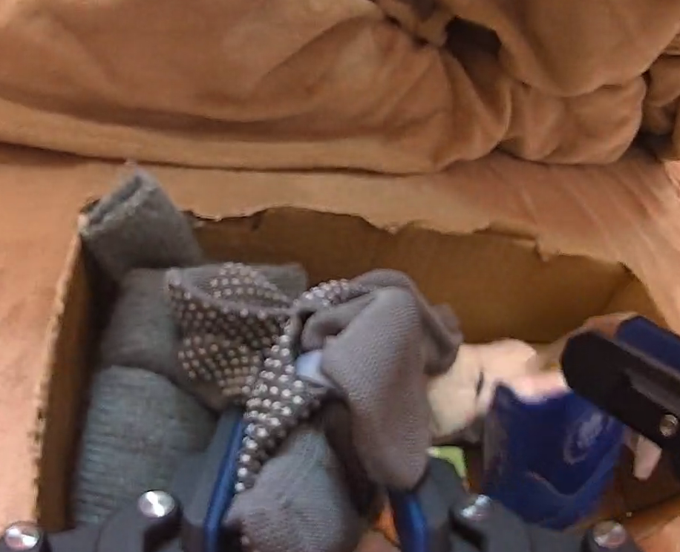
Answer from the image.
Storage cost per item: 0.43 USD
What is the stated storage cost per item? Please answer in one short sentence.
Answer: The stated storage cost is 0.43 USD per item.
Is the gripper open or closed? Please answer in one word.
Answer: Open
Less than 61 cm between the lens and the spot at (331, 165)?
Answer: yes
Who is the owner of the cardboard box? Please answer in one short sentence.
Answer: The owner of the cardboard box cannot be determined from the photo.
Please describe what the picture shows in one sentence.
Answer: A gripper is positioned over a torn-edged cardboard box that contains grey fabric items, some of them dotted, along with a blue object and other items, with brown fabric behind it.
